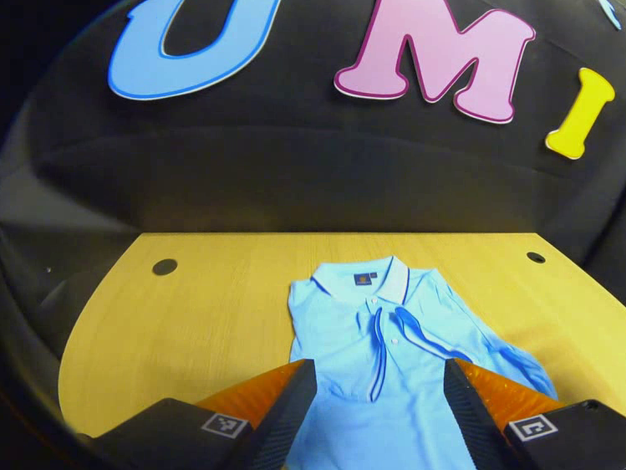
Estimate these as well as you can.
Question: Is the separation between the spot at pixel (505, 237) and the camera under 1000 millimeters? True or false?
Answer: true

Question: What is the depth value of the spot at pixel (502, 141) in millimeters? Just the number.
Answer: 400

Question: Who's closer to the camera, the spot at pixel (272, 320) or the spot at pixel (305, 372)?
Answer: spot at pixel (305, 372)

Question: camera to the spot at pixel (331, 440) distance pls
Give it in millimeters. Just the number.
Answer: 185

